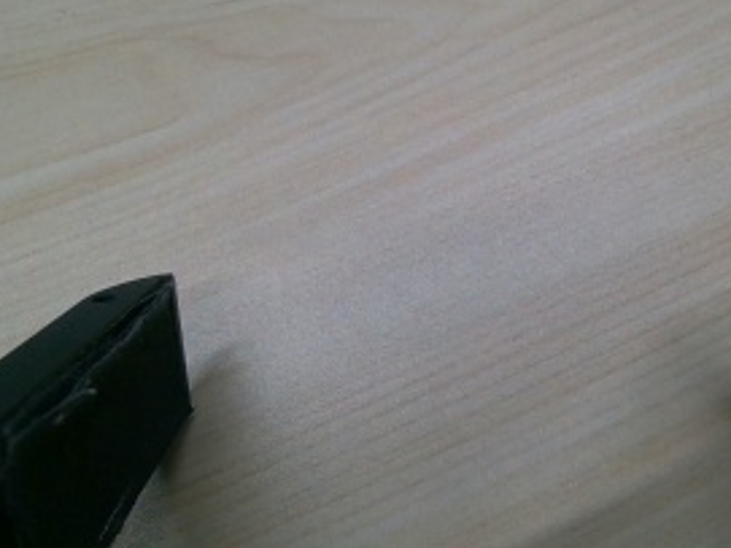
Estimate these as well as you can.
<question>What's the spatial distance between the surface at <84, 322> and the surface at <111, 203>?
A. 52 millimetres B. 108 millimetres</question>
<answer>A</answer>
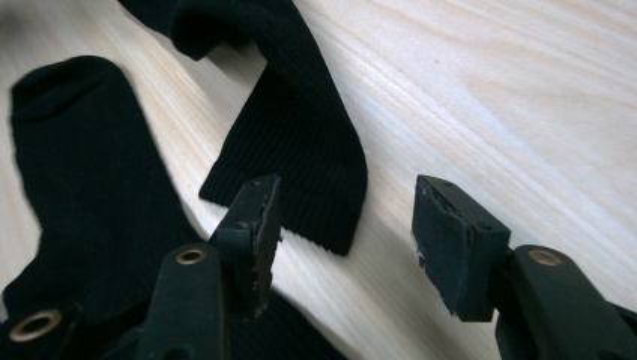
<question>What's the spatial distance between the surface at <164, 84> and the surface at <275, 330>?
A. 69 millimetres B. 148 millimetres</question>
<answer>B</answer>
